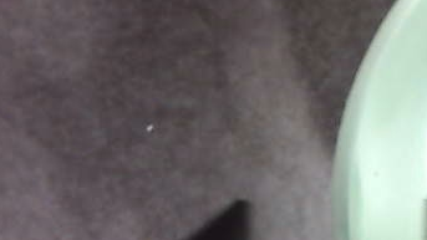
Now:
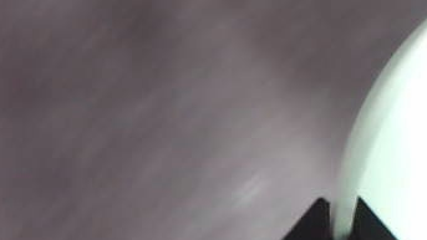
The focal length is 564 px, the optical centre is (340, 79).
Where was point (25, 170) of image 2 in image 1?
out of view
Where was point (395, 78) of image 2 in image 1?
moved
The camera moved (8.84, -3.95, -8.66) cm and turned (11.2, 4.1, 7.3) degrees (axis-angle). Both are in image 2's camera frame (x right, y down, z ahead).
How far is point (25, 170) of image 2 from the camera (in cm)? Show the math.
Match in image 1: out of view, so can't triangulate
Depth ≈ 24.4 cm
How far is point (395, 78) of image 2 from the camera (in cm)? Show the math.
Match in image 1: it moved, so can't triangulate
Depth ≈ 10.4 cm
